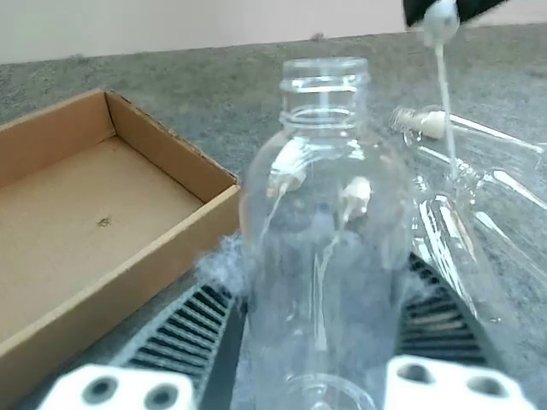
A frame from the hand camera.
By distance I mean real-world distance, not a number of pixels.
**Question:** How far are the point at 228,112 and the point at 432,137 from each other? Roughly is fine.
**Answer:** 0.18 m

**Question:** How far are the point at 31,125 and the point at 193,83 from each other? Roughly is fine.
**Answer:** 0.16 m

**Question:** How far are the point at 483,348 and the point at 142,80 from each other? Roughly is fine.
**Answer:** 0.37 m

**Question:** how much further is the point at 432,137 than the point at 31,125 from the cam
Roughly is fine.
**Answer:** 0.07 m

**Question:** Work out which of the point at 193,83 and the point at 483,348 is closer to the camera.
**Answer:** the point at 483,348

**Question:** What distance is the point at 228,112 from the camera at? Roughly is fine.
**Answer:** 0.35 m

